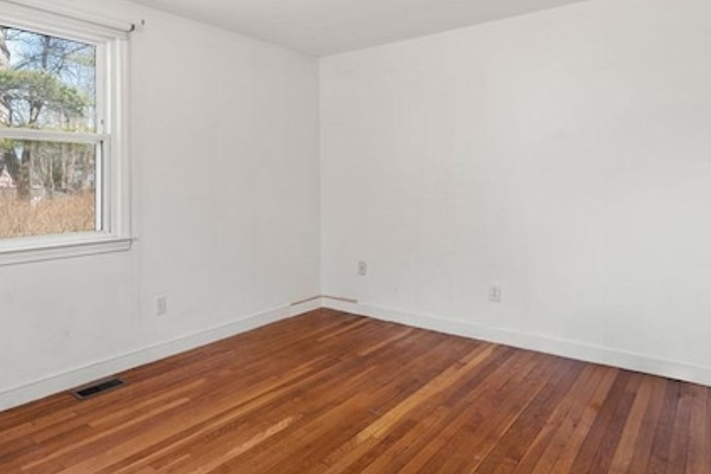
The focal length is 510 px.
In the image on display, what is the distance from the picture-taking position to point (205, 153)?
12.4 feet

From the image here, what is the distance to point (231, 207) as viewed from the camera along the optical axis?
4057 millimetres

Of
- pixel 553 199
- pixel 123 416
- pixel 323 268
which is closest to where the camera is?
pixel 123 416

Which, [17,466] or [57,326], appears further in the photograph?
[57,326]

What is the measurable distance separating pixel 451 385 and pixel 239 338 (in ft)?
5.52

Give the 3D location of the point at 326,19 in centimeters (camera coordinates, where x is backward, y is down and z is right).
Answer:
(-371, -166, -22)

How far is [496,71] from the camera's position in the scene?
396 centimetres

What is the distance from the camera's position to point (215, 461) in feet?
7.60

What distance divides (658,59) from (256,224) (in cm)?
308

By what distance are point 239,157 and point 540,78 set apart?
2371mm

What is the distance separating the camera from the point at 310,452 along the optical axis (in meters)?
2.44

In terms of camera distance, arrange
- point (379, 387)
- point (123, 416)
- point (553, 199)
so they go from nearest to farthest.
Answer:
point (123, 416), point (379, 387), point (553, 199)

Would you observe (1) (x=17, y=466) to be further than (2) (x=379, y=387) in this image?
No

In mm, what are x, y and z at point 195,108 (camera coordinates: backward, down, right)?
(-3667, -983, -1223)

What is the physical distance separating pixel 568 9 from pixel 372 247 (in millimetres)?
2433

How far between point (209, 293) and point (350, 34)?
2.42 metres

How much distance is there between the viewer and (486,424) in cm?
282

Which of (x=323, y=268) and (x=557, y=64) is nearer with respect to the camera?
(x=557, y=64)

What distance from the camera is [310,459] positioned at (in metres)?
2.39

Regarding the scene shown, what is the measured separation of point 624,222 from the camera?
3607mm

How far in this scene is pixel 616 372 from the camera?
143 inches

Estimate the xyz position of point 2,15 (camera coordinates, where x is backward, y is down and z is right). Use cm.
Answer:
(-249, -123, -196)

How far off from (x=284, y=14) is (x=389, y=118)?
54.9 inches
